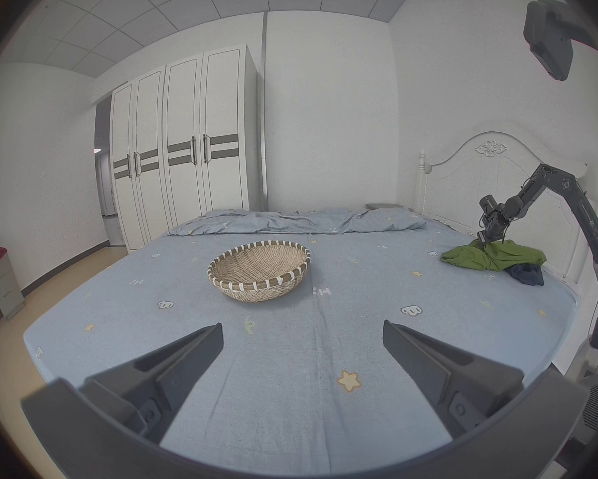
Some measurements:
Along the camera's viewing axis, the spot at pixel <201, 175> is 52.4 inches out.
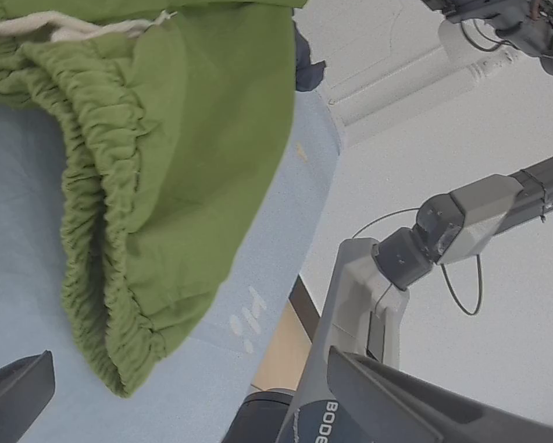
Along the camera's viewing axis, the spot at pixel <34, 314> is 3.7 inches out.
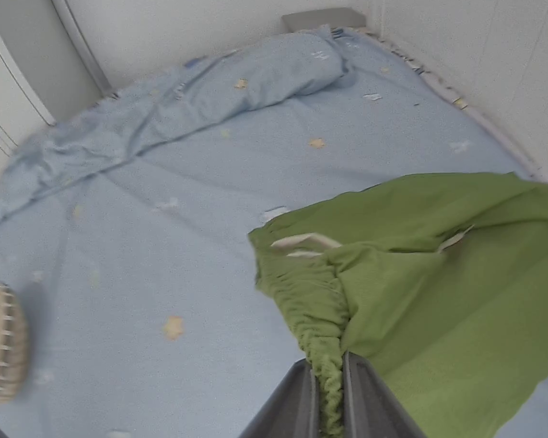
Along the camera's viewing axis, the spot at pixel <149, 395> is 11.7 inches out.
